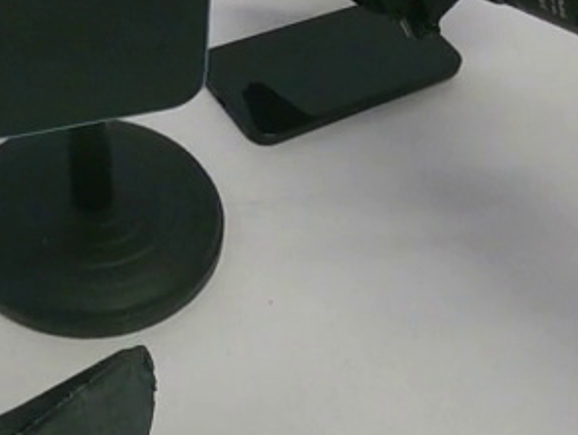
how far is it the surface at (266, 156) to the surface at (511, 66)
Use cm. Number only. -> 18.0
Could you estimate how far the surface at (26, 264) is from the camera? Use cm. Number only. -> 32.6
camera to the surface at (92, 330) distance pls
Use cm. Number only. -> 32.2
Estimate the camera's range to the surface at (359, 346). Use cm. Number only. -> 34.0
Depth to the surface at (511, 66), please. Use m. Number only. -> 0.481
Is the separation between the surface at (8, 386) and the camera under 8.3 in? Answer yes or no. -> no
